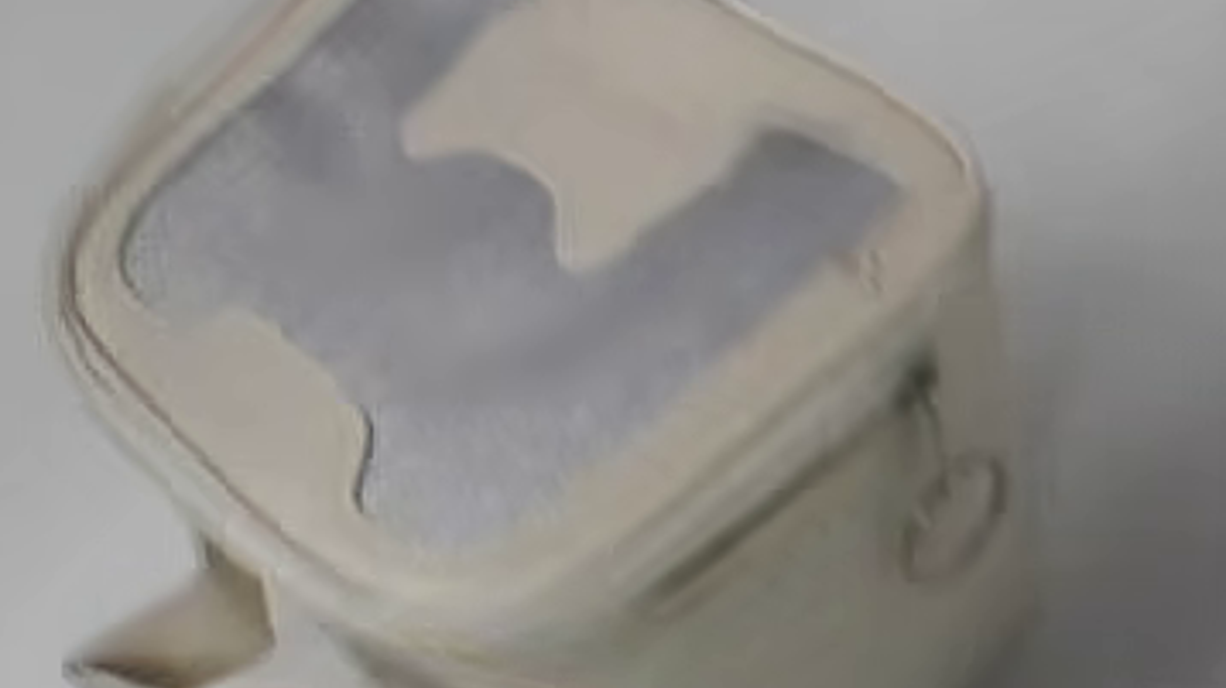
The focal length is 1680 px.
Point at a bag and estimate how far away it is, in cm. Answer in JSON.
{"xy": [553, 364], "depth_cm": 29.2}
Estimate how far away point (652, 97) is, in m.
0.32
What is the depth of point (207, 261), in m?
0.33
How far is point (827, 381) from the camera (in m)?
0.28
